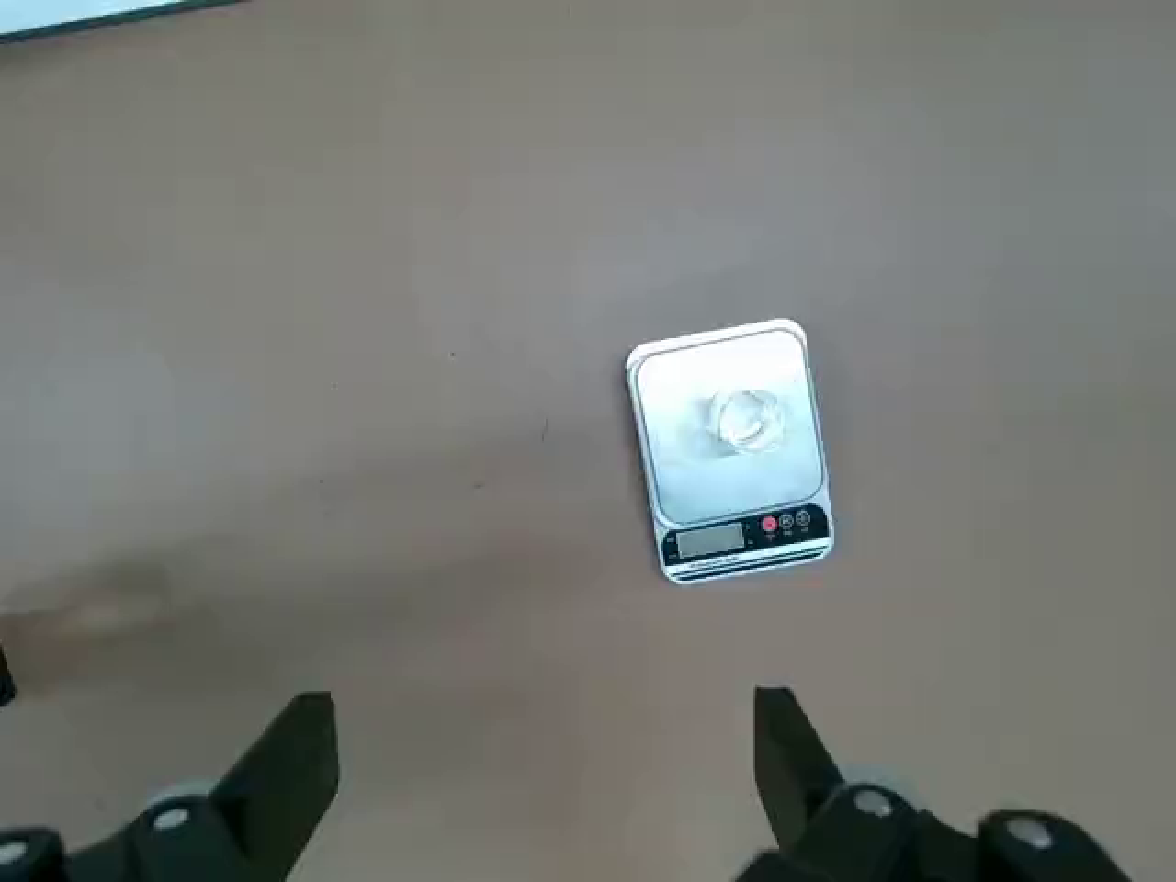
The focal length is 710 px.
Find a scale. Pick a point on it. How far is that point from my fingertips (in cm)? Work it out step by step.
Where the fingertips would meet: pixel (551, 693), depth ~ 15.6 cm
Scale: pixel (724, 403), depth ~ 56.1 cm
Forward = object depth - fingertip depth = 56.1 - 15.6 = 40.5 cm
Right of the fingertips ~ 11.4 cm
Down from the fingertips ~ -8.7 cm
Straight-line distance = sqrt(forward**2 + right**2 + down**2) = sqrt(40.5**2 + 11.4**2 + (-8.7)**2) = 43.0 cm
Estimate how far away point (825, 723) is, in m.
0.628
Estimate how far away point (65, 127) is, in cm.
56.9
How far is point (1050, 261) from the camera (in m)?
0.584
